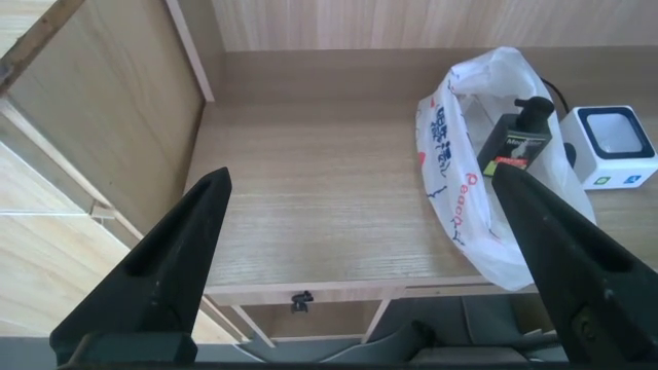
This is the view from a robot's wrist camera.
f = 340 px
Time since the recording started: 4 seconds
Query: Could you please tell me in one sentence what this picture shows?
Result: A gripper's two dark jaws reach over a wooden surface, where a dark pump bottle sits in a white plastic bag beside a small white box.
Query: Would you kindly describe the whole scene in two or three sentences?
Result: The view looks down on a light wood-toned surface with wooden panels at the back and on the left. On the right, an open white plastic bag with red and blue printing holds a dark bottle with a pump top, and a white box with a dark-framed top is next to it. Two dark gripper jaws extend in from the lower left and right.
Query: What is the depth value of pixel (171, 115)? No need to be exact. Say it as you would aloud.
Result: Nineteen inches.
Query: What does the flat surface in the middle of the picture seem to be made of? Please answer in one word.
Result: Wood
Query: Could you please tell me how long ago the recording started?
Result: The recording started 4 seconds ago.
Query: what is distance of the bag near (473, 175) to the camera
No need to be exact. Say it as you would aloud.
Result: Fifteen inches.
